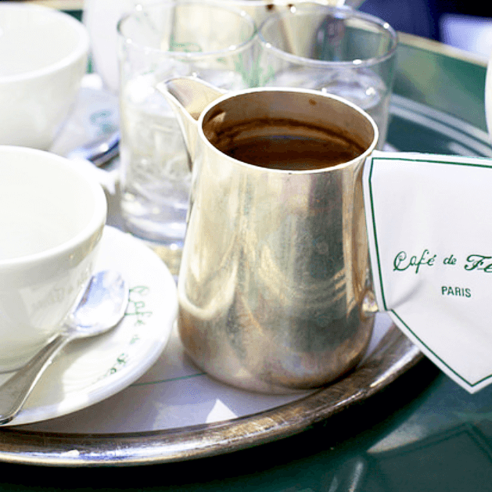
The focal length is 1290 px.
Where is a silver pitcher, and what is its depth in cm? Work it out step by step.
Position in the image: (274, 238)
Endpoints: (263, 88), (286, 393)
Size in the image = sqrt((286 - 263)**2 + (393 - 88)**2) = 306 px
True size ~ 12.0 cm
Depth = focal length * true size / size in the image = 1290 * 12.0 / 306 = 50.6 cm
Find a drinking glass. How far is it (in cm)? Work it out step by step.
Position in the image: (152, 115)
Endpoints: (140, 237), (191, 1)
Size in the image = sqrt((191 - 140)**2 + (237 - 1)**2) = 241 px
True size ~ 11.7 cm
Depth = focal length * true size / size in the image = 1290 * 11.7 / 241 = 62.6 cm
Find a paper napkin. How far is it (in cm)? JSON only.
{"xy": [464, 260], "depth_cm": 48.8}
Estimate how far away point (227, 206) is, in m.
0.495
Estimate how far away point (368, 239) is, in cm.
50.2
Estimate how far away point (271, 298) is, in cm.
50.1
